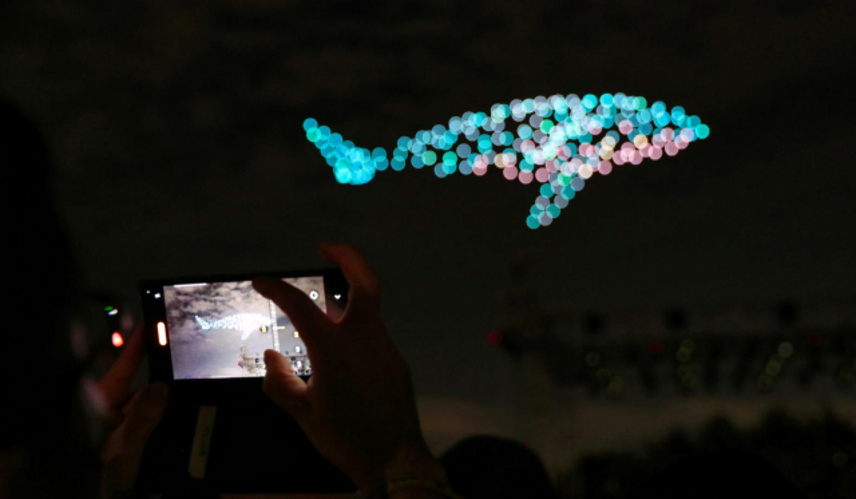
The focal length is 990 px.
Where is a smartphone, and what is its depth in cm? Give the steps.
Pixel: (229, 325)
Edges: (149, 339), (347, 301)
Span in the image = sqrt((347 - 149)^2 + (339 - 301)^2) = 202 px
Physical span ≈ 15.2 cm
Distance from the camera = focal length * physical span / span in the image = 990 * 15.2 / 202 = 74.5 cm
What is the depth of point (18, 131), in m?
0.360
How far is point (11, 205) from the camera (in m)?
0.352
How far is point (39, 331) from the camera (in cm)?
35.4
